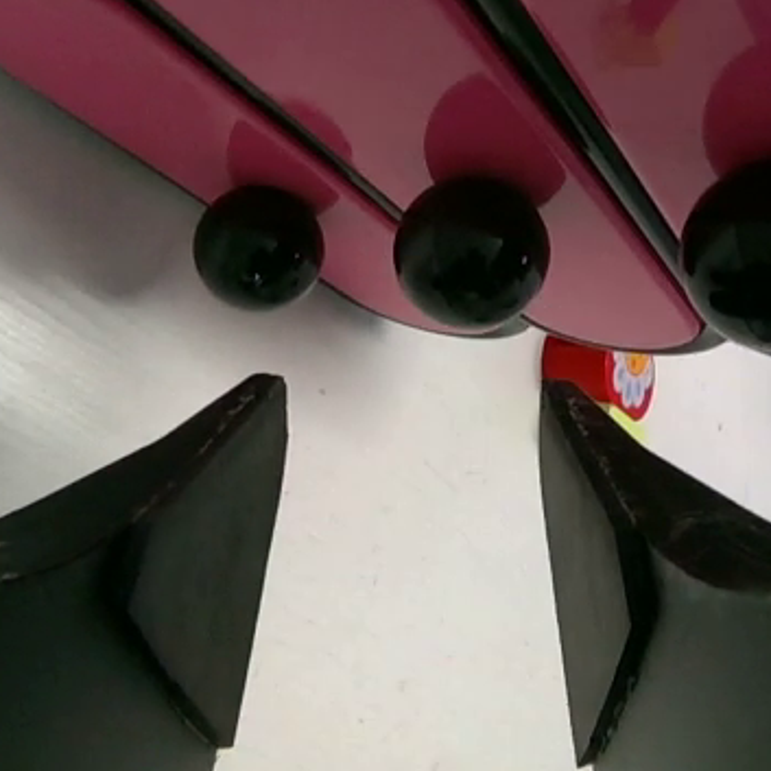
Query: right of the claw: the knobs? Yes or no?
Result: yes
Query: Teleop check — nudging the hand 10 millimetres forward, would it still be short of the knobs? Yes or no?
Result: yes
